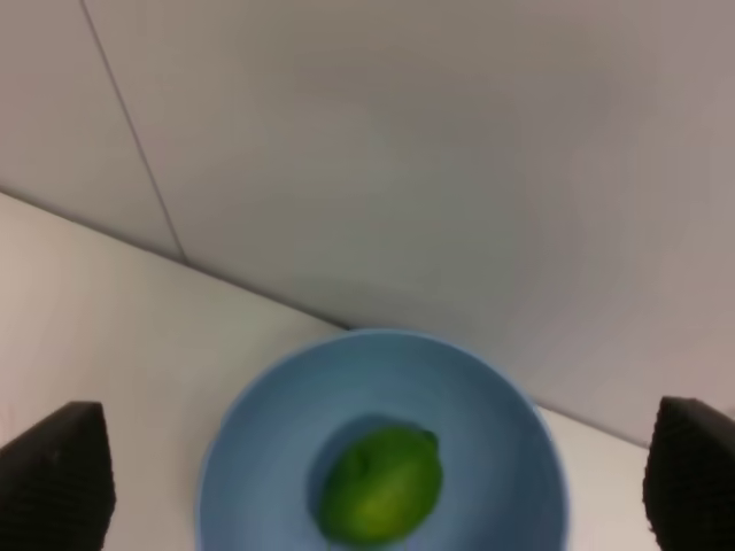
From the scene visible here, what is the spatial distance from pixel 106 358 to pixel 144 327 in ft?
0.11

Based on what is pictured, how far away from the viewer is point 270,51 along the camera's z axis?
11.77 inches

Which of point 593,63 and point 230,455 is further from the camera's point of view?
point 230,455

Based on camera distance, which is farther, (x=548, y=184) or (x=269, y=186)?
(x=269, y=186)

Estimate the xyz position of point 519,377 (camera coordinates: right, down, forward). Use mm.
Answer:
(102, 64, 457)

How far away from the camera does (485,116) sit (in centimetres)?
27.7

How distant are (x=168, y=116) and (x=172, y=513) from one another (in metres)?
0.25

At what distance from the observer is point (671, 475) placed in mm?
106

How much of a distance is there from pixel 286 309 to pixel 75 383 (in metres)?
0.16

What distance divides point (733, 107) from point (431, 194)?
0.14 metres

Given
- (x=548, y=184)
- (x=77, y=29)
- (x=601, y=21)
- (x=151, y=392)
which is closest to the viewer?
(x=601, y=21)

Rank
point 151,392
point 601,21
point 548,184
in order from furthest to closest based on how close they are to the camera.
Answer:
point 151,392
point 548,184
point 601,21

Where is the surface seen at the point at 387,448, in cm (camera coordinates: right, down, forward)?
(1.3, 9.4, 38.8)

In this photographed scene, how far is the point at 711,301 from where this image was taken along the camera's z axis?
31.3 centimetres

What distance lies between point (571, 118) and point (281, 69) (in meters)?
0.13

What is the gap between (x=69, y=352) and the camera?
20.06 inches

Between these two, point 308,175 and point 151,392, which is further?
point 151,392

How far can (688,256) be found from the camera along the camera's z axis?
29.5cm

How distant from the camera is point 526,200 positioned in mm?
308

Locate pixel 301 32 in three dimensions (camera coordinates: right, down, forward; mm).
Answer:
(-26, -100, 282)

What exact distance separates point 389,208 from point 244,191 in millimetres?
101

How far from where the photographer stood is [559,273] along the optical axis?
34.3 cm

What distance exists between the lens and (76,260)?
1.817 feet
